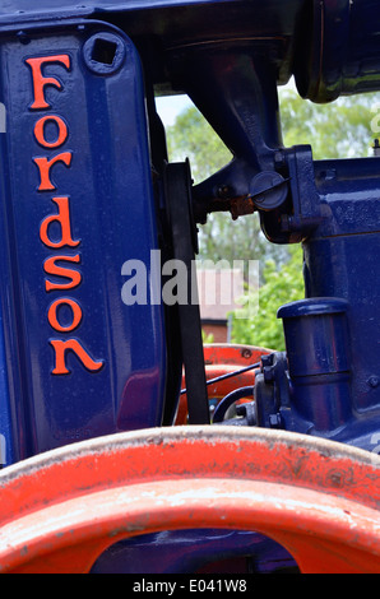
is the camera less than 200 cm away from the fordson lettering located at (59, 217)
yes
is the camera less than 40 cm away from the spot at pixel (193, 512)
no
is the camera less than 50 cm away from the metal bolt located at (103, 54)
no
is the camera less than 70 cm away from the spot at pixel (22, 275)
no
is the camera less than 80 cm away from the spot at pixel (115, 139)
no
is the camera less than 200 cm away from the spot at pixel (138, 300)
yes
